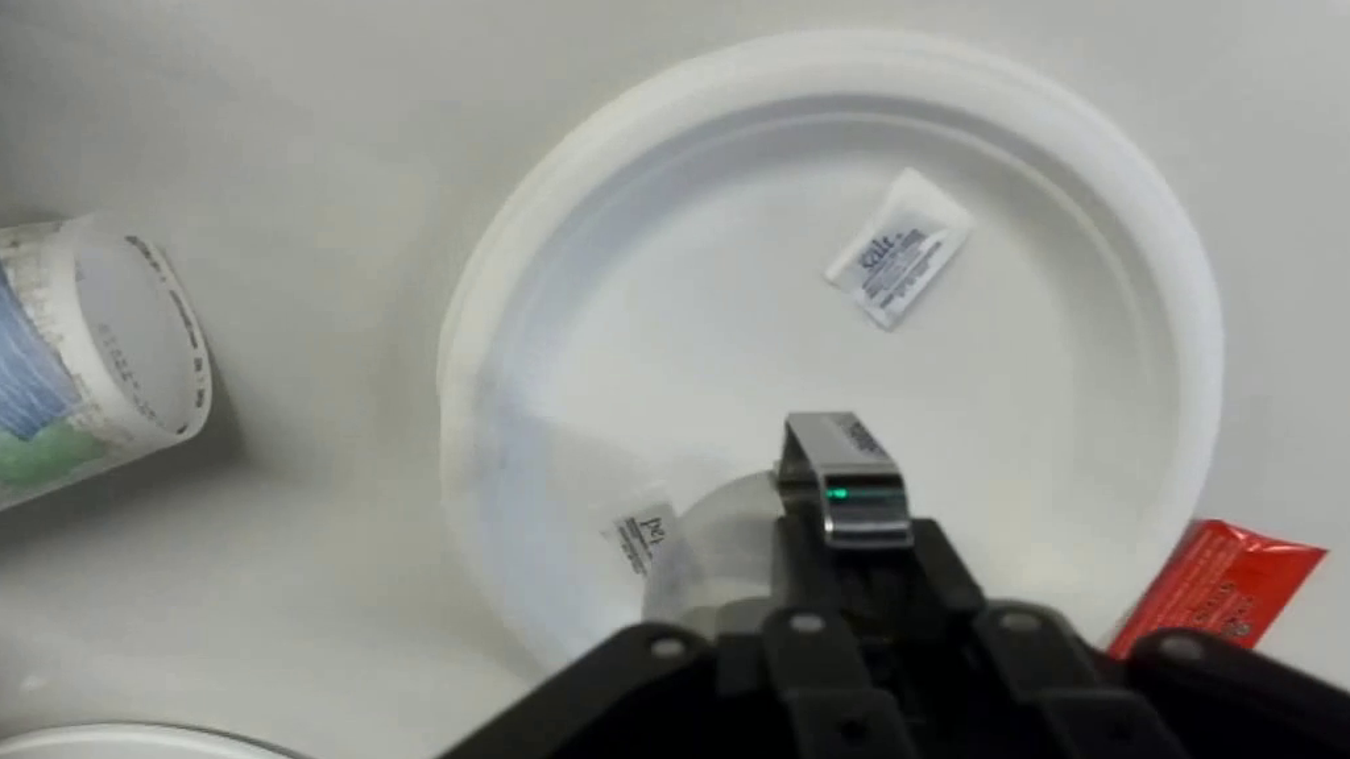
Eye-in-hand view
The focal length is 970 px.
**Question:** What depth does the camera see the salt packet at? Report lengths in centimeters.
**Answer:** 26.9 centimetres

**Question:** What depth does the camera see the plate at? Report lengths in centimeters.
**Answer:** 25.9 centimetres

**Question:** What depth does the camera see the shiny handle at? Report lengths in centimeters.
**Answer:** 16.1 centimetres

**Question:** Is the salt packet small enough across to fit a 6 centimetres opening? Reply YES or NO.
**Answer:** YES

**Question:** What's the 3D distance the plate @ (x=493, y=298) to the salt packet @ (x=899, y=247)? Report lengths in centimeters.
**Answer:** 11.3 centimetres

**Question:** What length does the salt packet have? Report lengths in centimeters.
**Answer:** 3.8 centimetres

